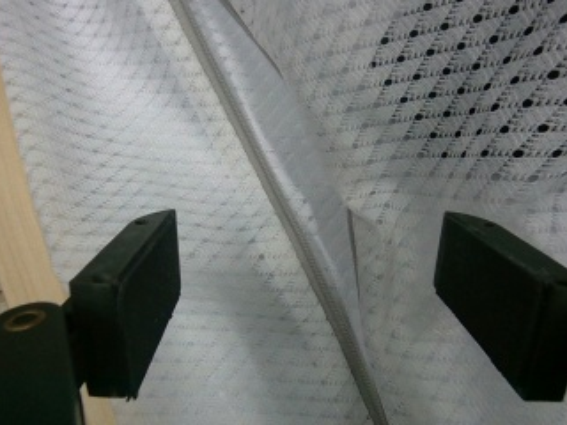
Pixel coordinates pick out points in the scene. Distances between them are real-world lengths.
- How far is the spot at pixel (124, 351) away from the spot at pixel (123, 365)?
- ~0.3 centimetres
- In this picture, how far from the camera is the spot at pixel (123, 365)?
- ~6.8 centimetres
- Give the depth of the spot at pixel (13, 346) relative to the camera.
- ~5.9 centimetres
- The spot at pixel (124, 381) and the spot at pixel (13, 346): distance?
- ~1.9 centimetres
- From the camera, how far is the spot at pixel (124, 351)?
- ~6.7 centimetres
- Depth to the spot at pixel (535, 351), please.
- ~7.3 centimetres
